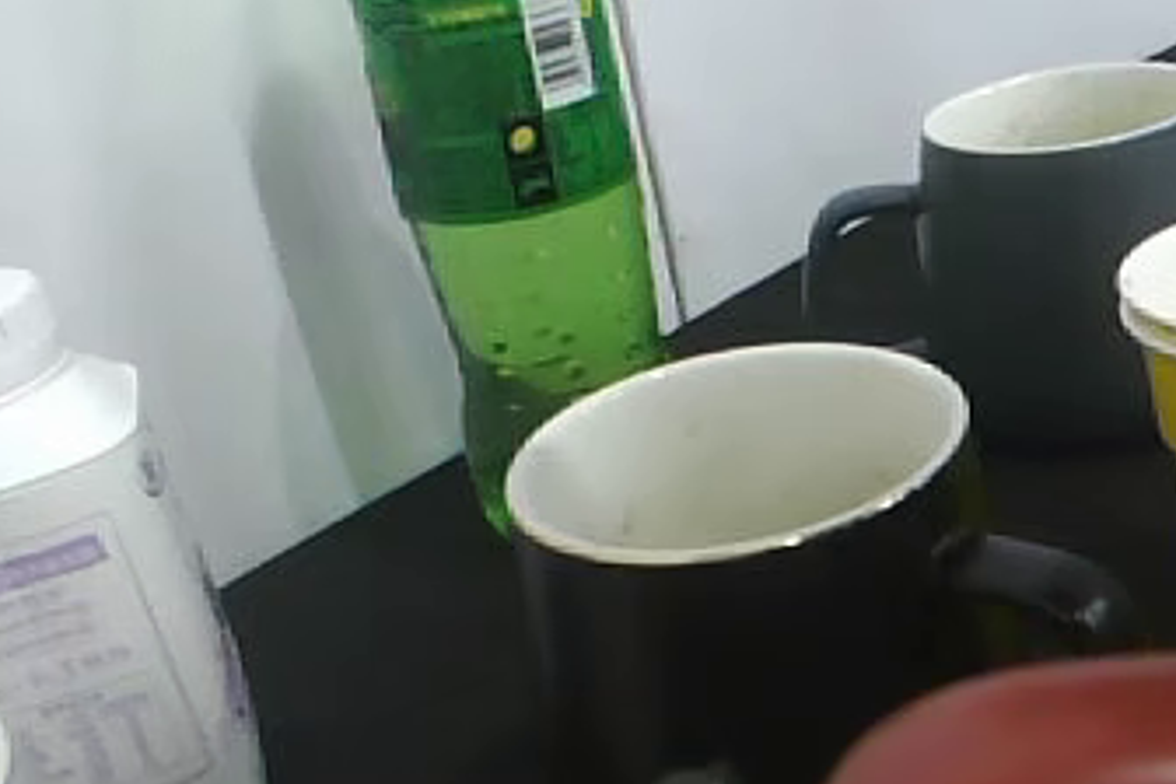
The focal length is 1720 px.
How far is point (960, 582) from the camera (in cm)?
27.0
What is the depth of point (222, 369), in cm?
46.4
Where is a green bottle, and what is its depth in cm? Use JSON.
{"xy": [488, 75], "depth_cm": 39.9}
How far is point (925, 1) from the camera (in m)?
0.668
